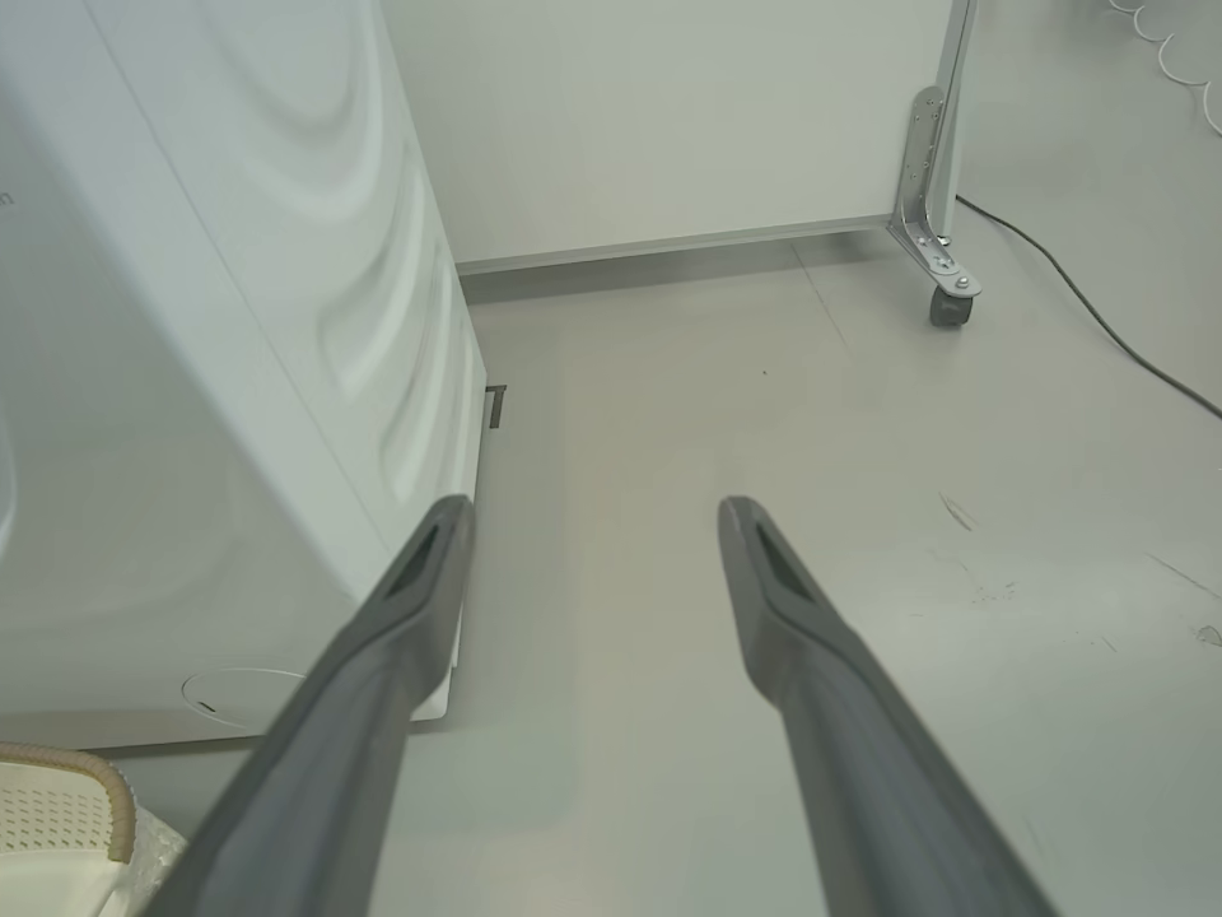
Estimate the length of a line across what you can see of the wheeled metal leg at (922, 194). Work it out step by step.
Physical size ≈ 24.4 cm
Edges: (910, 125), (947, 324)
Size in pixels = √((947 - 910)² + (324 - 125)²) = 202 px
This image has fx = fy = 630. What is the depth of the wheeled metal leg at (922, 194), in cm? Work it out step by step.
Depth = focal length · physical size / size in pixels = 630 · 24.4 / 202 = 76.1 cm
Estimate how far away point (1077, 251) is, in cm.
82.6
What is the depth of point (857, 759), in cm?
6.2
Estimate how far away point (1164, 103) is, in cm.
115.0
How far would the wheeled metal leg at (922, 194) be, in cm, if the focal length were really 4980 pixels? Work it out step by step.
Depth = focal length · physical size / size in pixels = 4980 · 24.4 / 202 = 601.5 cm
